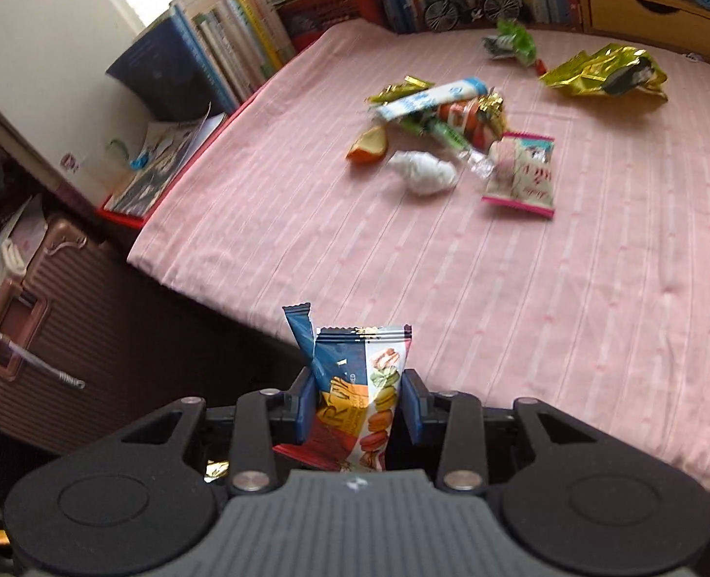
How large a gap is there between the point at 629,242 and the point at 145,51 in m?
0.728

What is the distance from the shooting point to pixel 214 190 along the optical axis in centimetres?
46.6

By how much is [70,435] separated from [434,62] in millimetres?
997

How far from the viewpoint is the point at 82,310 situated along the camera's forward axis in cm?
57.4

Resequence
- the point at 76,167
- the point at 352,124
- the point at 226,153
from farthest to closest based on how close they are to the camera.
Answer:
the point at 76,167 → the point at 226,153 → the point at 352,124

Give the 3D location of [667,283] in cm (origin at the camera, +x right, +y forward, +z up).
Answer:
(22.7, 19.2, 0.4)

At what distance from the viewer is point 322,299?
1.000 ft

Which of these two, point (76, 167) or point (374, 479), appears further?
point (76, 167)

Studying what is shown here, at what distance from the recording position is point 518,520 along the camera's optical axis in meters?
0.044

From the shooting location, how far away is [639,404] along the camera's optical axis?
0.167 meters

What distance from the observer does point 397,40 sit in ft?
1.813

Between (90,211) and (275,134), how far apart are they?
18.39 inches

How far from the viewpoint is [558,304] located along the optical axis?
0.225m

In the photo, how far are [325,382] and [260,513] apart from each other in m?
0.087

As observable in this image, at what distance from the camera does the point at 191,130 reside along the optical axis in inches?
21.61

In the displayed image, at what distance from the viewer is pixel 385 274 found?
11.54 inches

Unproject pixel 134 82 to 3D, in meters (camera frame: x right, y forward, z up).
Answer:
(-0.426, 0.525, 0.396)

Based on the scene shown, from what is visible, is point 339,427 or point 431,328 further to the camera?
point 431,328

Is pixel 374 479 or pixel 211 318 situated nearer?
pixel 374 479

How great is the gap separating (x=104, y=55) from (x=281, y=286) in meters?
0.643

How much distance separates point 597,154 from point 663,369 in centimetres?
20.6

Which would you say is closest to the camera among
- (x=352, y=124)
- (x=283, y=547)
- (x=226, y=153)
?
(x=283, y=547)

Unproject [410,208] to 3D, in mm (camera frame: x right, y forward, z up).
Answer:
(50, 318, 71)
